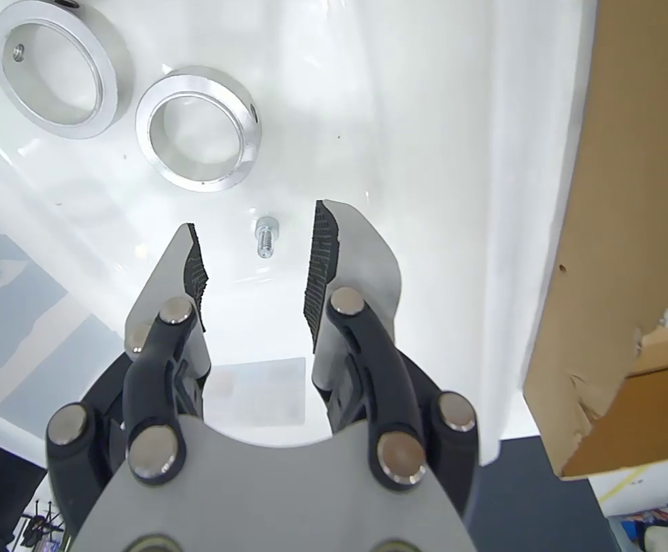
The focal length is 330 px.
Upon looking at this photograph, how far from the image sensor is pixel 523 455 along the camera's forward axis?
883mm

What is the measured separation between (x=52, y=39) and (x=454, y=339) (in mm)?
278

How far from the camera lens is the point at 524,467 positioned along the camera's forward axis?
0.87 metres

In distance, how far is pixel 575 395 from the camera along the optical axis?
0.21 metres

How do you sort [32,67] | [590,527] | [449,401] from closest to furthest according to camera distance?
[449,401] → [32,67] → [590,527]

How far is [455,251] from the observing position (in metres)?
0.19

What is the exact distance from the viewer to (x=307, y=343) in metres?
0.25

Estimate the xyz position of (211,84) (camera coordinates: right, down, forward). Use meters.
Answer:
(-0.045, -0.071, 0.108)

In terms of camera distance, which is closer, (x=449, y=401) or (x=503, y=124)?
(x=449, y=401)

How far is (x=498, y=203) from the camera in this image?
0.17 m

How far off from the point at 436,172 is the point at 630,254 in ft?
0.26

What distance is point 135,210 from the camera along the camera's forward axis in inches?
6.12

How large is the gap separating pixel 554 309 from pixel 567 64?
13.7cm

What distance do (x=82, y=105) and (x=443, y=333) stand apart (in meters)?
0.25

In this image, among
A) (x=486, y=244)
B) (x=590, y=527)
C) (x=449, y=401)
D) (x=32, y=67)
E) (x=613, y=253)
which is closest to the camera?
(x=449, y=401)

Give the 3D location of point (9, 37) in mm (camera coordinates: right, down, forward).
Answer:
(-112, -81, 83)

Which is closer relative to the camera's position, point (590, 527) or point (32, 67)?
point (32, 67)

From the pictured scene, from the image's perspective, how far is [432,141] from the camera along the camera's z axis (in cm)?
14.0

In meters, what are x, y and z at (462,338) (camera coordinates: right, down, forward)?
(0.088, 0.043, 0.251)

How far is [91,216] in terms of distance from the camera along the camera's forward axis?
15.6 centimetres

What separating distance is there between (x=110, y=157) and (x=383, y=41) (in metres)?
0.13

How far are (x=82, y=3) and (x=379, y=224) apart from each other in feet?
0.50

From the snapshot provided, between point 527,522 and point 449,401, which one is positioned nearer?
point 449,401
